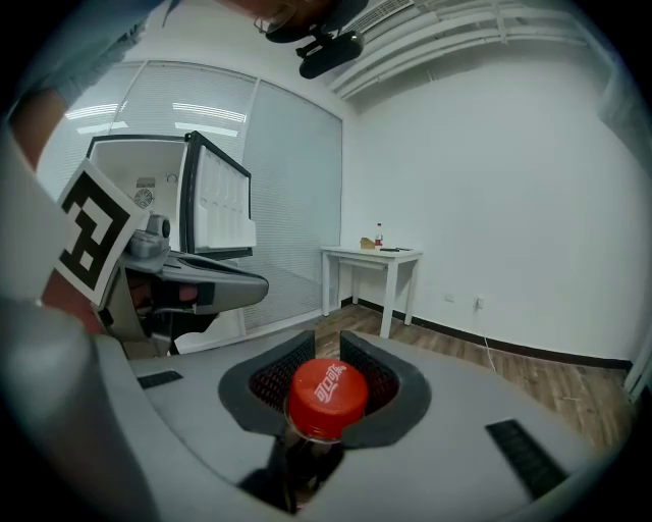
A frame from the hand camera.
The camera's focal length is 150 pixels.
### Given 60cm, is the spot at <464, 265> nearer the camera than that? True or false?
False.

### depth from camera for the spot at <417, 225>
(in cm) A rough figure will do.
Around 134cm.

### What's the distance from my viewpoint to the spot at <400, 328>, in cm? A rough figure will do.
Around 134cm.

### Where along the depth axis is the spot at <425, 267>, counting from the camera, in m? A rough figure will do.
Around 1.31m.

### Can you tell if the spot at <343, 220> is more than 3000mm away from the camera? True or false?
False.

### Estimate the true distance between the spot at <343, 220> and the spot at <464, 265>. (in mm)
Around 1266mm.

